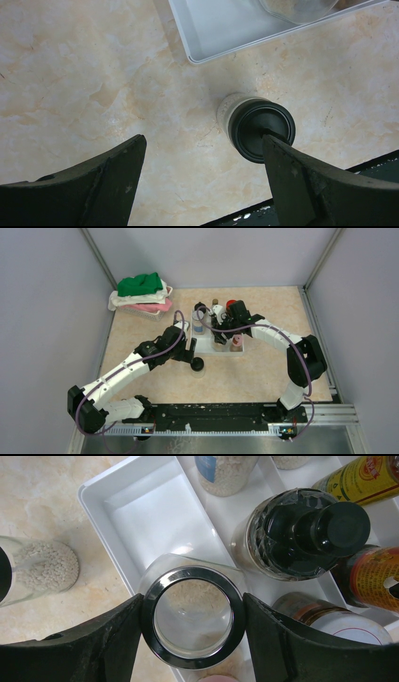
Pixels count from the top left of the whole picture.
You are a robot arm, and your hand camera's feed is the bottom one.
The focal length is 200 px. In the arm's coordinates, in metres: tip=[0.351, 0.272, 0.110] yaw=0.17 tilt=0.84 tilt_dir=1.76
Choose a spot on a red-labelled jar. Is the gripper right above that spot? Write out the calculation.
Red-labelled jar: at (376, 578)
Going straight down, the gripper lands at: (197, 585)
Error right in the picture ≈ 0.146 m
Error up in the picture ≈ 0.015 m
Picture right, in the arm's axes = (cos(yaw), sin(yaw)) = (cos(0.17), sin(0.17)) = (0.986, 0.169)
Picture up, in the arm's axes = (-sin(yaw), cos(yaw)) = (-0.169, 0.986)
Move = error right × picture right + error up × picture up = 0.146 × (0.986, 0.169) + 0.015 × (-0.169, 0.986) = (0.141, 0.039) m
Goal = tip + move = (0.351, 0.272) + (0.141, 0.039) = (0.492, 0.311) m
Length of the move = √(0.141² + 0.039²) = 0.146 m
Lined up (within 0.02 m)? 0.146 ≥ 0.02, so no
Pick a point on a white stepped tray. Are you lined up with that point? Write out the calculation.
White stepped tray: at (141, 512)
Going straight down, the gripper lands at: (197, 585)
Error right in the picture ≈ -0.066 m
Error up in the picture ≈ 0.084 m
Picture right, in the arm's axes = (cos(yaw), sin(yaw)) = (cos(0.17), sin(0.17)) = (0.986, 0.169)
Picture up, in the arm's axes = (-sin(yaw), cos(yaw)) = (-0.169, 0.986)
Move = error right × picture right + error up × picture up = -0.066 × (0.986, 0.169) + 0.084 × (-0.169, 0.986) = (-0.079, 0.072) m
Goal = tip + move = (0.351, 0.272) + (-0.079, 0.072) = (0.272, 0.344) m
Length of the move = √((-0.079)² + 0.072²) = 0.107 m
Lined up (within 0.02 m)? 0.107 ≥ 0.02, so no
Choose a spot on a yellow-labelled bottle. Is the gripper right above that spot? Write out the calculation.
Yellow-labelled bottle: at (367, 479)
Going straight down, the gripper lands at: (197, 585)
Error right in the picture ≈ 0.122 m
Error up in the picture ≈ 0.086 m
Picture right, in the arm's axes = (cos(yaw), sin(yaw)) = (cos(0.17), sin(0.17)) = (0.986, 0.169)
Picture up, in the arm's axes = (-sin(yaw), cos(yaw)) = (-0.169, 0.986)
Move = error right × picture right + error up × picture up = 0.122 × (0.986, 0.169) + 0.086 × (-0.169, 0.986) = (0.106, 0.105) m
Goal = tip + move = (0.351, 0.272) + (0.106, 0.105) = (0.457, 0.377) m
Length of the move = √(0.106² + 0.105²) = 0.149 m
Lined up (within 0.02 m)? 0.149 ≥ 0.02, so no
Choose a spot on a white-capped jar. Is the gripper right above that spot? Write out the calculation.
White-capped jar: at (348, 627)
Going straight down, the gripper lands at: (197, 585)
Error right in the picture ≈ 0.107 m
Error up in the picture ≈ -0.018 m
Picture right, in the arm's axes = (cos(yaw), sin(yaw)) = (cos(0.17), sin(0.17)) = (0.986, 0.169)
Picture up, in the arm's axes = (-sin(yaw), cos(yaw)) = (-0.169, 0.986)
Move = error right × picture right + error up × picture up = 0.107 × (0.986, 0.169) + (-0.018) × (-0.169, 0.986) = (0.109, 0.000) m
Goal = tip + move = (0.351, 0.272) + (0.109, 0.000) = (0.460, 0.272) m
Length of the move = √(0.109² + 0.000²) = 0.109 m
Lined up (within 0.02 m)? 0.109 ≥ 0.02, so no
